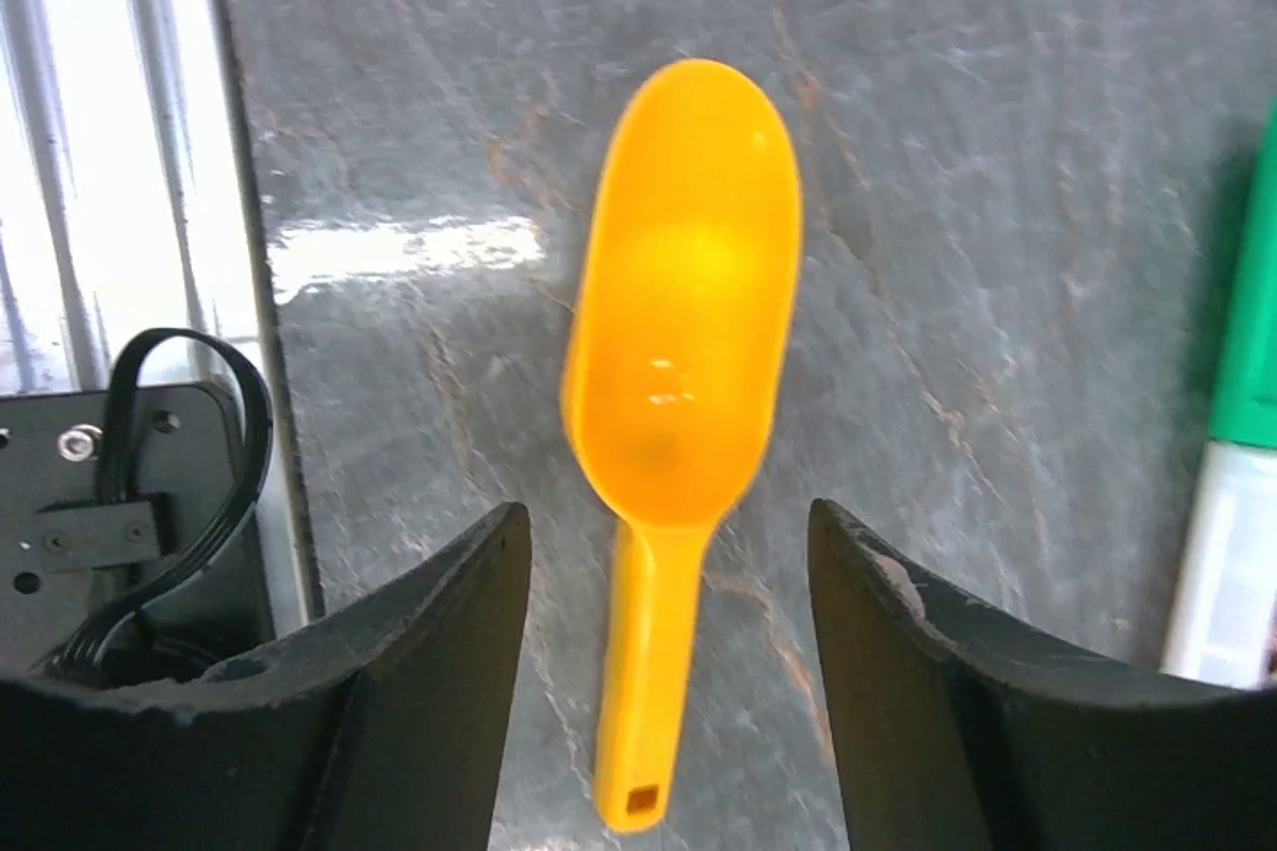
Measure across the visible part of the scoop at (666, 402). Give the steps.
Actual size ~ 22.3 cm
Opposite edges: (596, 794), (728, 66)
Size in pixels = sqrt((728 - 596)**2 + (794 - 66)**2) = 740 px
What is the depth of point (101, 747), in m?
0.042
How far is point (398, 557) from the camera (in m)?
0.238
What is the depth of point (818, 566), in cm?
13.4
